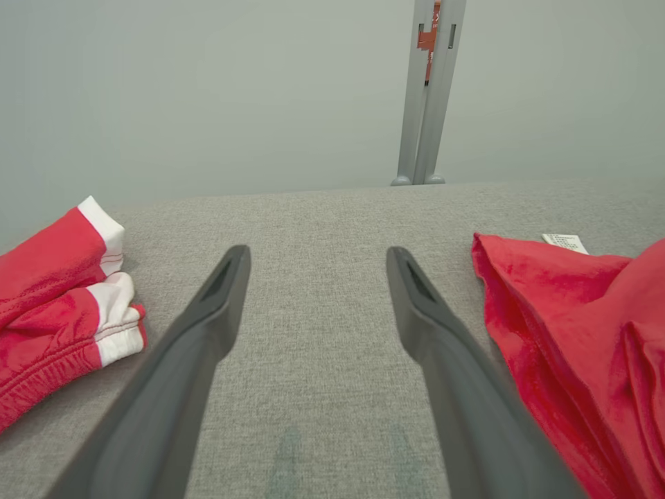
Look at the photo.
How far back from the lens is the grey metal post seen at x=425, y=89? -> 59.1 centimetres.
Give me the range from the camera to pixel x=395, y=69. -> 56.3 centimetres.
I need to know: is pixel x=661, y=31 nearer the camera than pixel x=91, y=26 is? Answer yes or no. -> No.
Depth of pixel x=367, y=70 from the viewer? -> 56.0 centimetres.
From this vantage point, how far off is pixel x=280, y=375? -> 17.7 centimetres.
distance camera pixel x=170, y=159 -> 61.6 centimetres.
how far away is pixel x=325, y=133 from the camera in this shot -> 61.6 centimetres.
